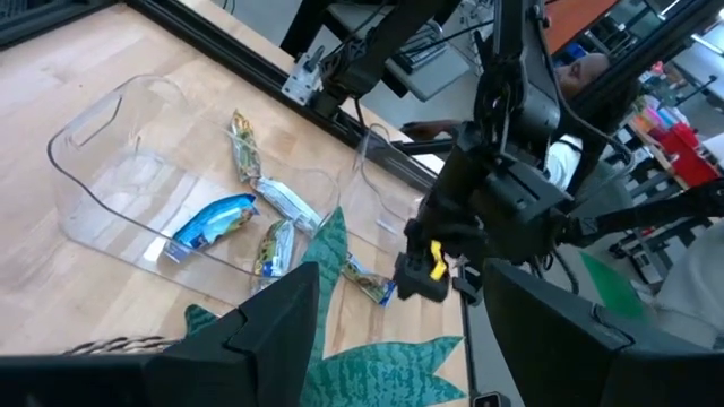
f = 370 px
Point (x=675, y=80) appears at a camera distance of 413.3cm.
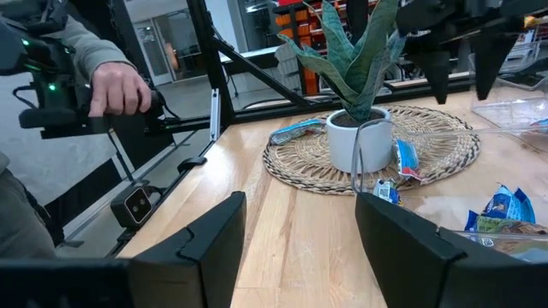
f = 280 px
Point (x=124, y=142) appears at a camera distance of 268.1cm.
